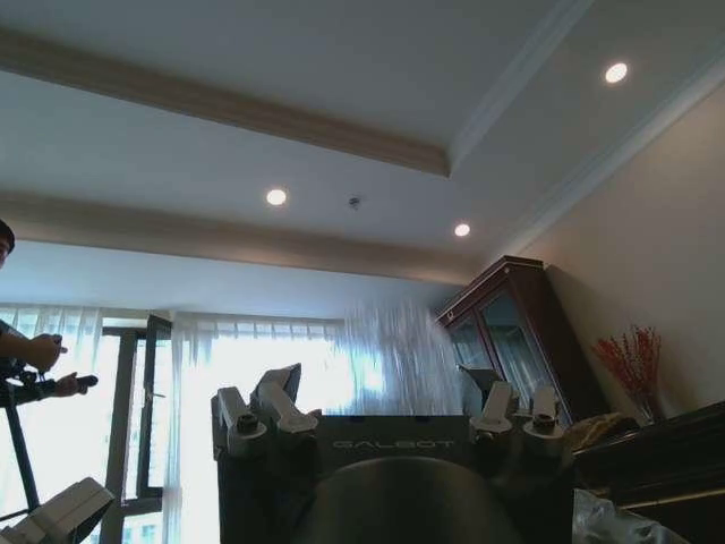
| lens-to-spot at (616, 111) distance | 3.00m |
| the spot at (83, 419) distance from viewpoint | 3.44m |
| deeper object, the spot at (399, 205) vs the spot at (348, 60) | the spot at (399, 205) |
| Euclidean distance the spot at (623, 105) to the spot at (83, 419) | 4.60m |
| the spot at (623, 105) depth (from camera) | 2.97m |
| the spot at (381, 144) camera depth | 3.03m |
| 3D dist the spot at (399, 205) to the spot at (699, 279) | 2.01m |
